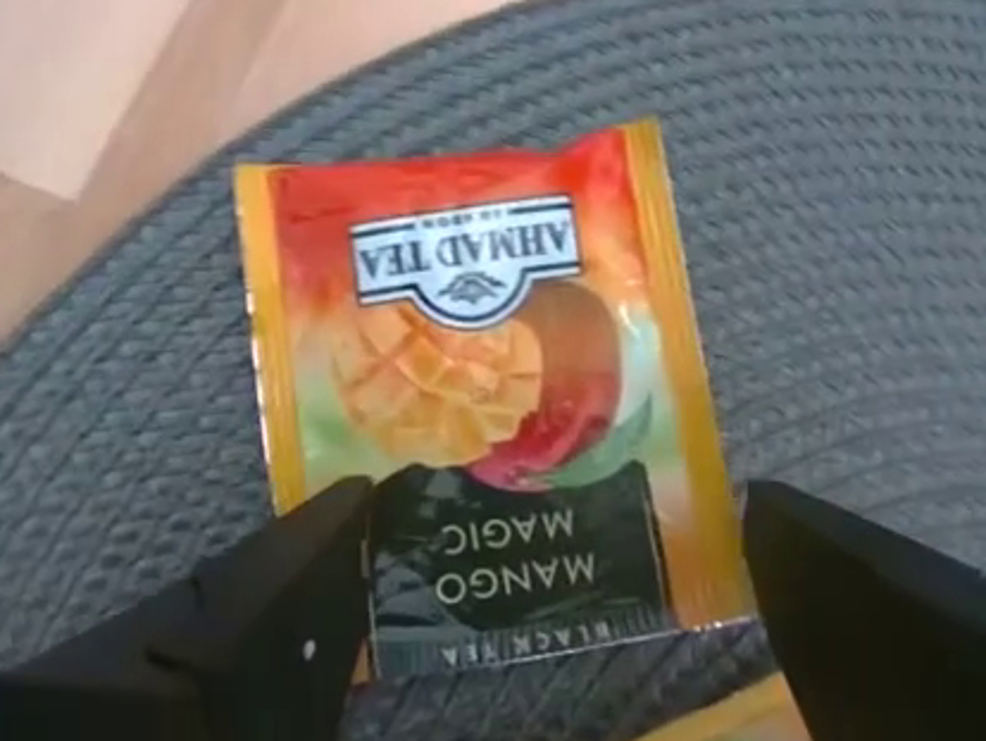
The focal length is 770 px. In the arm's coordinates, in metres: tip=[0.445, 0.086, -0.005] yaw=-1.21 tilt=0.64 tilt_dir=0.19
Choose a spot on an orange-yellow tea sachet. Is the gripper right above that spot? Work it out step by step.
Orange-yellow tea sachet: at (482, 375)
Spot straight below the gripper: (568, 512)
Gap right in the picture ≈ -0.013 m
Gap up in the picture ≈ 0.019 m
Picture right, in the arm's axes = (cos(yaw), sin(yaw)) = (cos(-1.21), sin(-1.21)) = (0.353, -0.936)
Picture up, in the arm's axes = (-sin(yaw), cos(yaw)) = (0.936, 0.353)
Move = gap right * picture right + gap up * picture up = -0.013 * (0.353, -0.936) + 0.019 * (0.936, 0.353) = (0.013, 0.019) m
New position = tip + move = (0.445, 0.086) + (0.013, 0.019) = (0.458, 0.105) m
Distance to move = sqrt(0.013^2 + 0.019^2) = 0.023 m
Lined up (within 0.02 m)? 0.023 >= 0.02, so no
